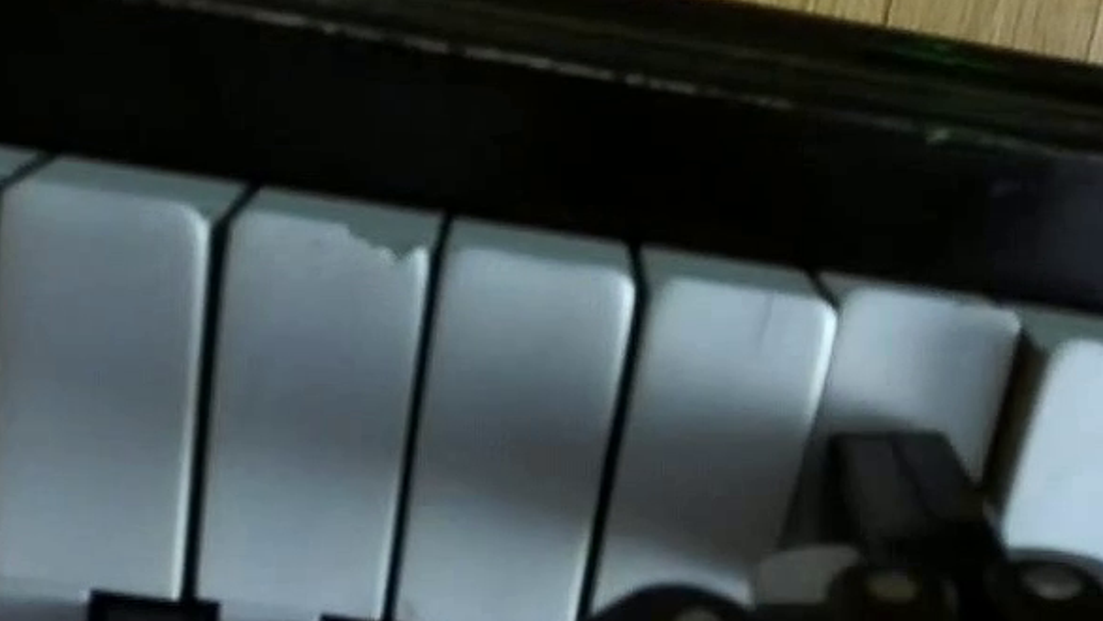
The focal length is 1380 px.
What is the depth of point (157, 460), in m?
0.158
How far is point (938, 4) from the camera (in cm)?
87.5
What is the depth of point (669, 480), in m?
0.163
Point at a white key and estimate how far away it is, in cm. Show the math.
Pixel: (923, 352)
Edge pixels: (832, 352), (1006, 394)
Span in pixels = sqrt((1006 - 832)^2 + (394 - 352)^2) = 179 px
Real span: about 2.2 cm
Depth = focal length * real span / span in pixels = 1380 * 2.2 / 179 = 17.0 cm
